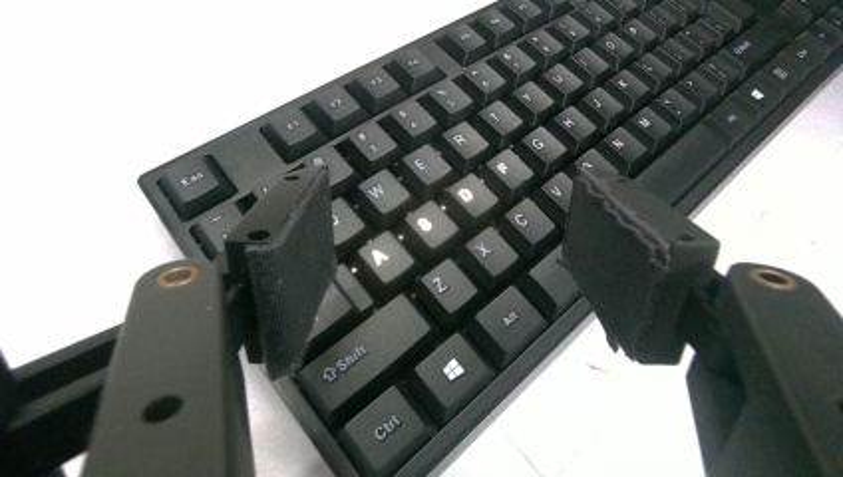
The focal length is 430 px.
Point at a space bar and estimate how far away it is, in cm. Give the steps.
Pixel: (671, 175)
Edges: (671, 148), (699, 179)
Apparent size = sqrt((699 - 671)^2 + (179 - 148)^2) = 42 px
Physical size ≈ 1.6 cm
Distance from the camera = focal length * physical size / apparent size = 430 * 1.6 / 42 = 16.4 cm
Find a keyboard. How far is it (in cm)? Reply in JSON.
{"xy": [643, 90], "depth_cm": 18.2}
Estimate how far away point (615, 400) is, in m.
0.141
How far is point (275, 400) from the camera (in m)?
0.130
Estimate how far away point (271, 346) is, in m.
0.081
